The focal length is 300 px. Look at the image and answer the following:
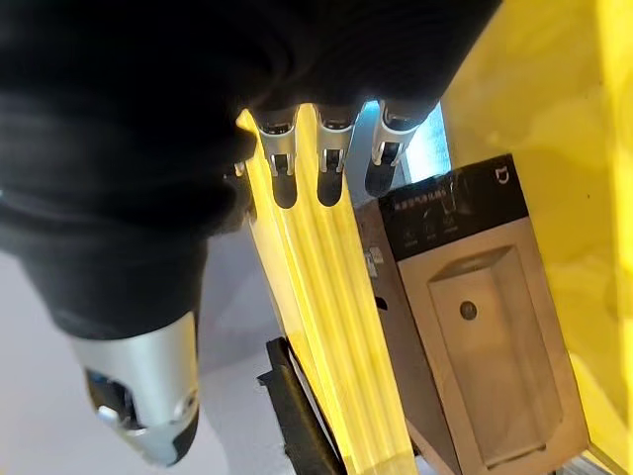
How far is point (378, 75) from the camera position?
68 millimetres

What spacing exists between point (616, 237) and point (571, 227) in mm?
53

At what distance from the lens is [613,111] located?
0.33m

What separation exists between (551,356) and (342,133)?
0.59 metres

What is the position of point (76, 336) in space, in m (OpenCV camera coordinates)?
(-0.057, 0.022, 0.073)

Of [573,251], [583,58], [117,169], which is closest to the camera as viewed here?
[117,169]

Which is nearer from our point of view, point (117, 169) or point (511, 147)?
point (117, 169)

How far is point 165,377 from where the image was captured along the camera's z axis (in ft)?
0.29

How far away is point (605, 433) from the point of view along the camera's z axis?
0.46 meters

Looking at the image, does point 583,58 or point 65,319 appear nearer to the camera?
point 65,319

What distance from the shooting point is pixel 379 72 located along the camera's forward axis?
6.7cm

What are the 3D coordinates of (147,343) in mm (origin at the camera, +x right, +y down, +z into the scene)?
(-42, 25, 78)

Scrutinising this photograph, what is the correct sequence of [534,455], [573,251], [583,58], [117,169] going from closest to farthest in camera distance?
[117,169] → [583,58] → [573,251] → [534,455]

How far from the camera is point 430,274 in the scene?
483 mm

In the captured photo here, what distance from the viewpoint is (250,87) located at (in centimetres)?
5.6

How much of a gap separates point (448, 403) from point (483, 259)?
0.25 metres

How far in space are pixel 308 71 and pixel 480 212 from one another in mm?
497

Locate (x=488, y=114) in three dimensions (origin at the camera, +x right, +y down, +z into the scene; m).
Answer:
(0.282, -0.213, 0.469)

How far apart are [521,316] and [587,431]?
0.23 m

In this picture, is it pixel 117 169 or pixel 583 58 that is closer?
pixel 117 169

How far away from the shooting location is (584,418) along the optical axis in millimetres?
493

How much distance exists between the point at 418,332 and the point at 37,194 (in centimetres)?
51.7

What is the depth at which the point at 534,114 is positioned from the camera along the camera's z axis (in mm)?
408
